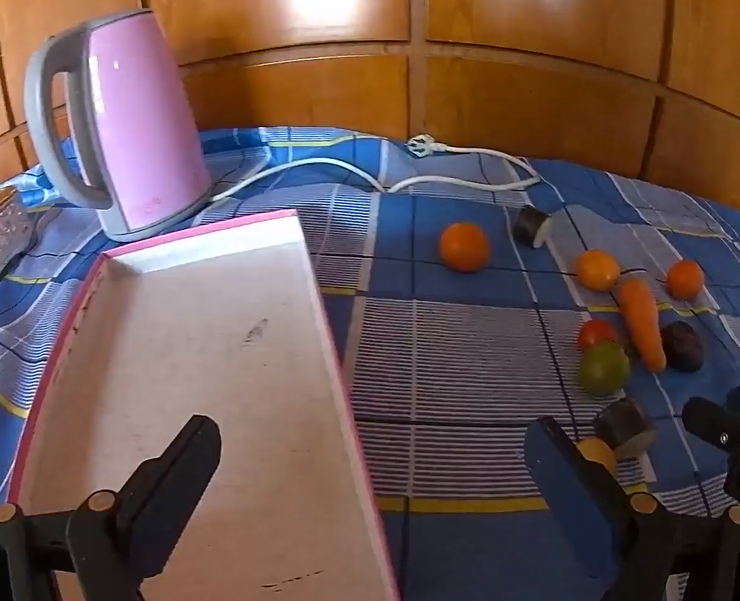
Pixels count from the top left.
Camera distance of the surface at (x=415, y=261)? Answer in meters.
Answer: 0.318 m from the camera.
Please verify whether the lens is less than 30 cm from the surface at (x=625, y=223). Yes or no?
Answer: no
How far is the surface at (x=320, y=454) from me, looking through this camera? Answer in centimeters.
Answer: It's roughly 18.1 cm from the lens.
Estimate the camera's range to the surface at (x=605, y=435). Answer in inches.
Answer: The depth is 6.7 in.
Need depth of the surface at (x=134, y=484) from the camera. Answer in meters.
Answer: Roughly 0.066 m from the viewpoint.
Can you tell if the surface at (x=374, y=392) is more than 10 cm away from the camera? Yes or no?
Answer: yes
